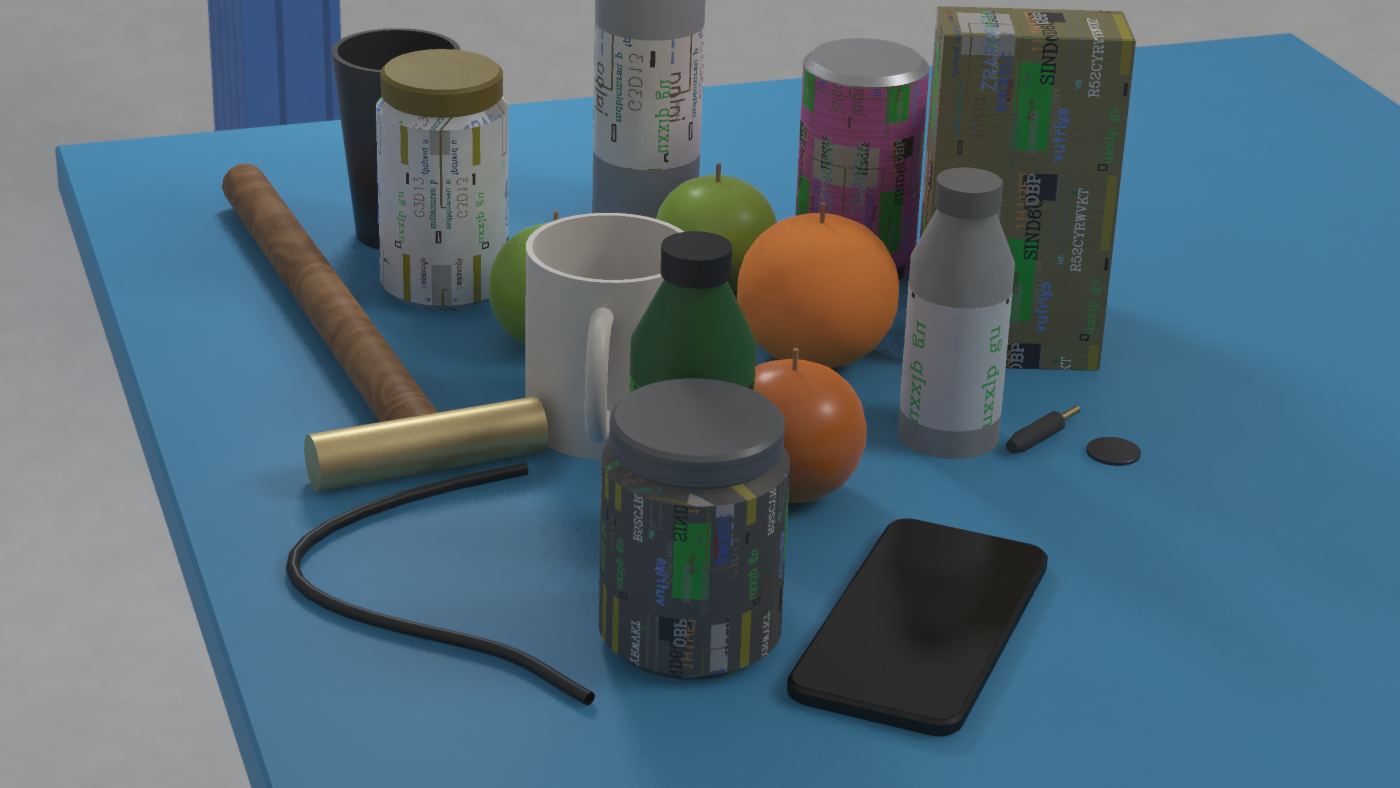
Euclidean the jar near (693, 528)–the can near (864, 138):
39 centimetres
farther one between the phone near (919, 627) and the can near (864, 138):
the can
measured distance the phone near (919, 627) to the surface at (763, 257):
27 centimetres
